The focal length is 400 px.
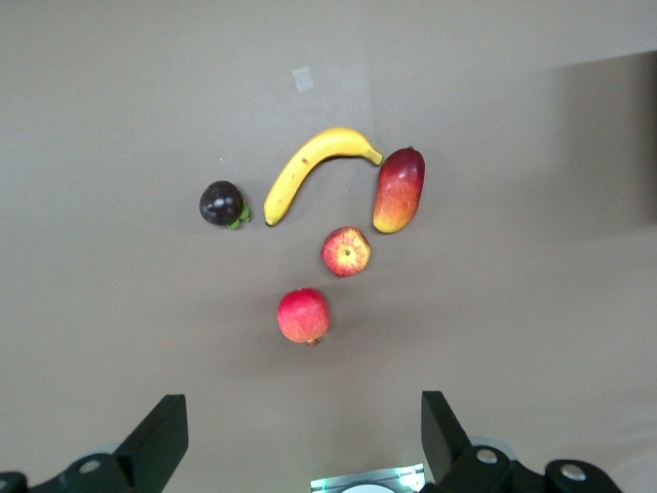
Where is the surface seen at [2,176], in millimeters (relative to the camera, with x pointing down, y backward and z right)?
(-108, -568, -473)

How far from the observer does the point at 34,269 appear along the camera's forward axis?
0.59 metres

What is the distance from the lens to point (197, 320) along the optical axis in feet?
2.03

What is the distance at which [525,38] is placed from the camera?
557 mm

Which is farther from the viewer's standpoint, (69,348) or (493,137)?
(69,348)

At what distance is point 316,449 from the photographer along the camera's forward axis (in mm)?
667

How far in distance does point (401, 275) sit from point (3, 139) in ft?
2.00

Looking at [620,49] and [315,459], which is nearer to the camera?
[620,49]

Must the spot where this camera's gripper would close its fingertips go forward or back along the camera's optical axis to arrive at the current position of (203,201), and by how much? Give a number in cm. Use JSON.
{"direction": "forward", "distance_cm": 37.6}

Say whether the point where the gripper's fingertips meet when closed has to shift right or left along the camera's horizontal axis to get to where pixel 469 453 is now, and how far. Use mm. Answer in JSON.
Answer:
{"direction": "right", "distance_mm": 48}

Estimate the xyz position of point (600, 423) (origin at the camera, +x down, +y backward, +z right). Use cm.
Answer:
(29.6, -67.6, 46.0)

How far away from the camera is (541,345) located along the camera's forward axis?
2.116ft

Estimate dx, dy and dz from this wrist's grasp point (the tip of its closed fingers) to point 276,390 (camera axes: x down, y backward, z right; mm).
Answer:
(165, -481, -79)

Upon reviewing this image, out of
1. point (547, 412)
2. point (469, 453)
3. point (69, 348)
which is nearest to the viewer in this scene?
point (469, 453)

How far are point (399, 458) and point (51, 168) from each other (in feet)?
2.33

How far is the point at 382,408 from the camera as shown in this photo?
657 millimetres

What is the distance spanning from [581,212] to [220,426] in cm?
66.9

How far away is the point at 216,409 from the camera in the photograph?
64.8 cm

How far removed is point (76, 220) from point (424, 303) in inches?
21.26

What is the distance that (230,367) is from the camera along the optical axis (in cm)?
63.5

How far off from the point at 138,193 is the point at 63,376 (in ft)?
1.06

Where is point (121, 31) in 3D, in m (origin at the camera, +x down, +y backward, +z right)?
(-0.300, -0.538, -0.287)

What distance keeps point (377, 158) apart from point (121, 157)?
0.37 metres

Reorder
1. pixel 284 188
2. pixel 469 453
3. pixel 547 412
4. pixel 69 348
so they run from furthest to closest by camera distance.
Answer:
pixel 547 412 → pixel 69 348 → pixel 284 188 → pixel 469 453

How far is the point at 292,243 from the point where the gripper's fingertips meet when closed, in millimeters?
446

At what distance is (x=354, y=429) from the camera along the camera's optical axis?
26.09 inches

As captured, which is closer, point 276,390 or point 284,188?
point 284,188
